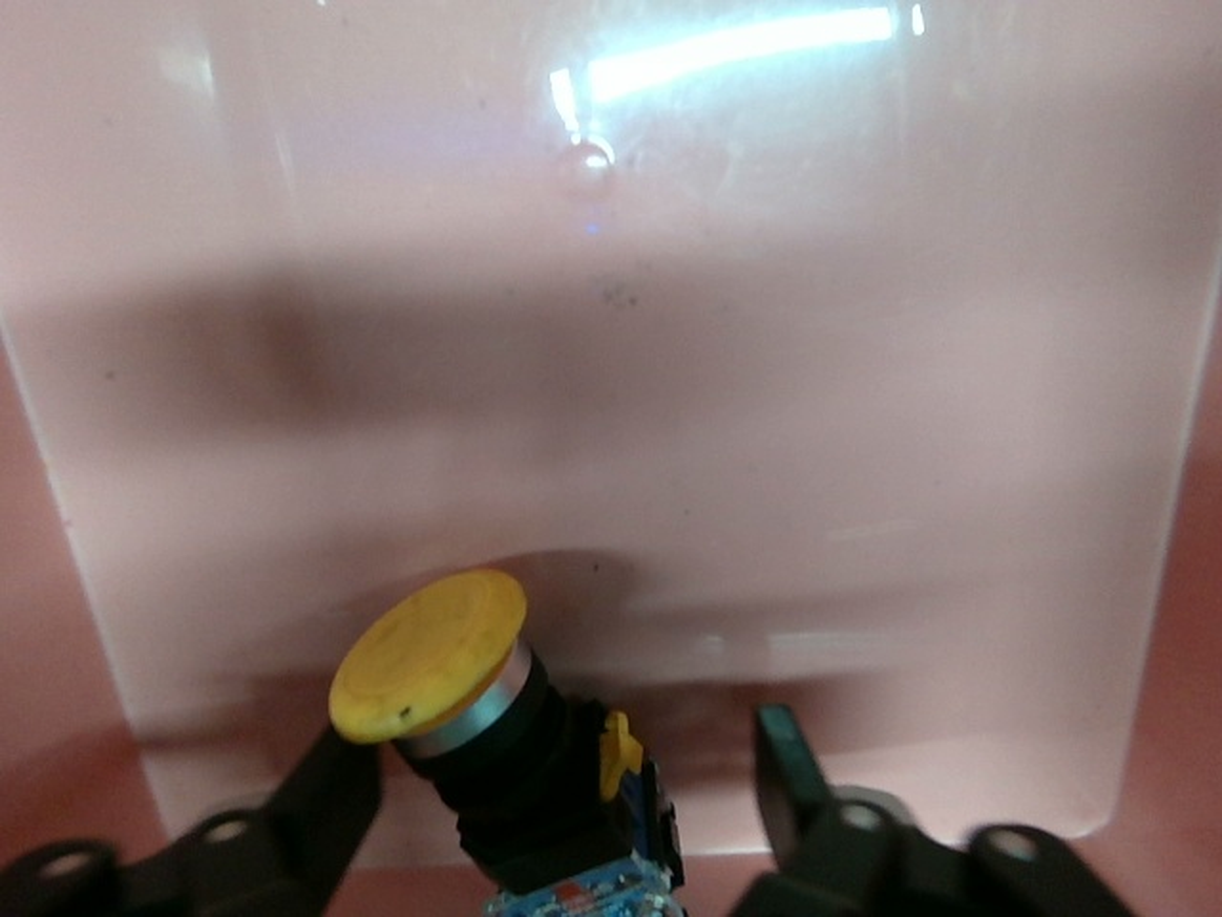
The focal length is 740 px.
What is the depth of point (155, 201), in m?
0.126
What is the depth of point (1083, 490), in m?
0.140
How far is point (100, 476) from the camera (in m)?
0.144
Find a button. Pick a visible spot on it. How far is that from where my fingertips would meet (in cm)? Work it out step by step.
Where the fingertips would meet: at (566, 730), depth: about 16.4 cm
Button: at (430, 660), depth: about 12.6 cm
Ahead = object depth - fingertip depth = 12.6 - 16.4 = -3.8 cm
Right of the fingertips: about -2.1 cm
Down from the fingertips: about -2.6 cm
Straight-line distance = sqrt(ahead^2 + right^2 + down^2) = sqrt((-3.8)^2 + (-2.1)^2 + (-2.6)^2) = 5.1 cm
